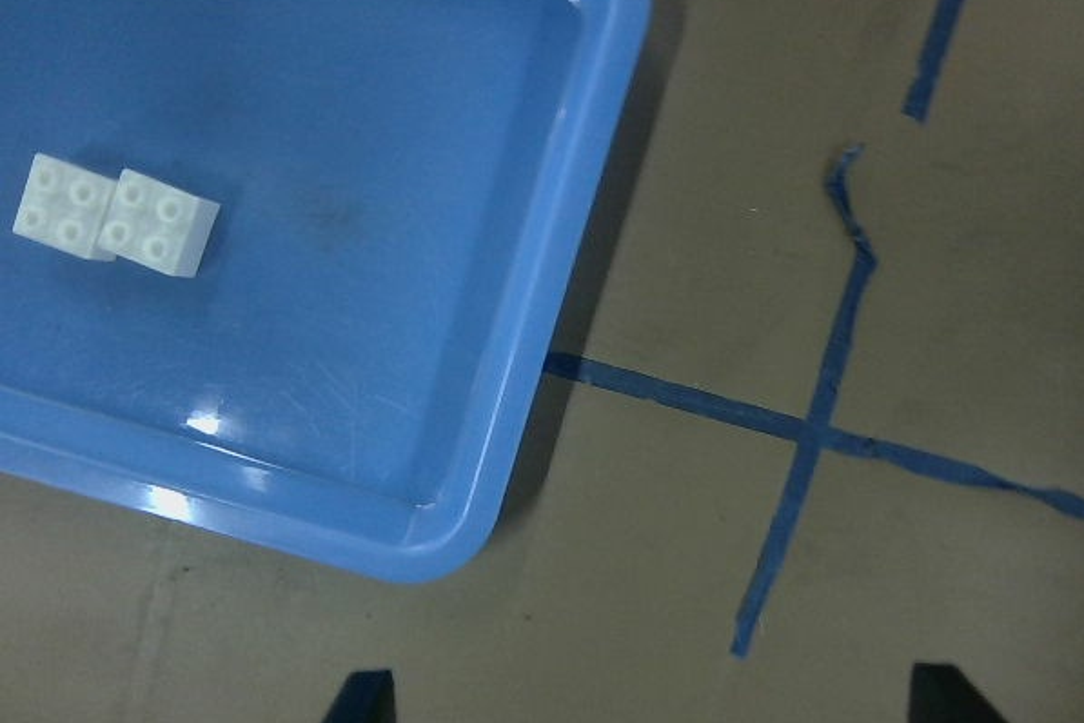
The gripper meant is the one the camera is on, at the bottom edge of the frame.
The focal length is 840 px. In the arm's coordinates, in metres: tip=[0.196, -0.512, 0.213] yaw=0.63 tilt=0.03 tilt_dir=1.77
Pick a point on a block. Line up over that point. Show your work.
Block: pixel (66, 198)
Spot straight below the gripper: (610, 487)
Gap right in the image ≈ -0.209 m
Gap up in the image ≈ 0.120 m
Image right, in the arm's axes = (cos(yaw), sin(yaw)) = (cos(0.63), sin(0.63)) = (0.808, 0.589)
Image up, in the arm's axes = (-sin(yaw), cos(yaw)) = (-0.589, 0.808)
Move = gap right * image right + gap up * image up = -0.209 * (0.808, 0.589) + 0.120 * (-0.589, 0.808) = (-0.240, -0.026) m
New position = tip + move = (0.196, -0.512) + (-0.240, -0.026) = (-0.044, -0.538) m
Distance to move = sqrt((-0.240)^2 + (-0.026)^2) = 0.241 m
Lined up before the move (within 0.02 m)? 0.241 >= 0.02, so no
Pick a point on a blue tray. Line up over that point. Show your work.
Blue tray: pixel (393, 111)
Spot straight below the gripper: (610, 487)
Gap right in the image ≈ -0.086 m
Gap up in the image ≈ 0.155 m
Image right, in the arm's axes = (cos(yaw), sin(yaw)) = (cos(0.63), sin(0.63)) = (0.808, 0.589)
Image up, in the arm's axes = (-sin(yaw), cos(yaw)) = (-0.589, 0.808)
Move = gap right * image right + gap up * image up = -0.086 * (0.808, 0.589) + 0.155 * (-0.589, 0.808) = (-0.161, 0.075) m
New position = tip + move = (0.196, -0.512) + (-0.161, 0.075) = (0.035, -0.437) m
Distance to move = sqrt((-0.161)^2 + 0.075^2) = 0.178 m
Lined up before the move (within 0.02 m)? 0.178 >= 0.02, so no
